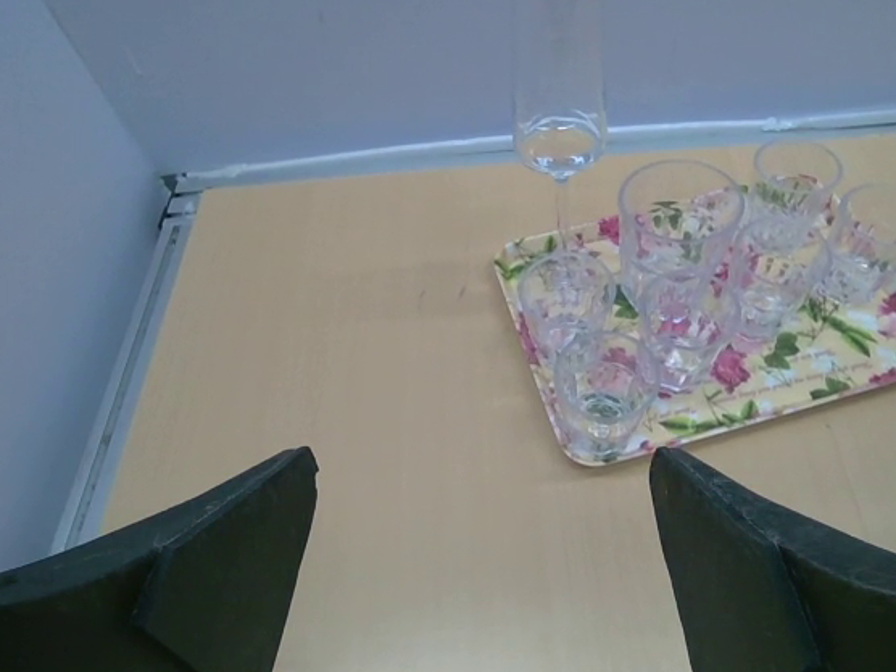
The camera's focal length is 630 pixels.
The gripper is, relative to the floral tray at 833,353 in this image, on the left.
For the small tumbler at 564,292 to get to the floral tray at 833,353, it must be dragged across the image to the right.
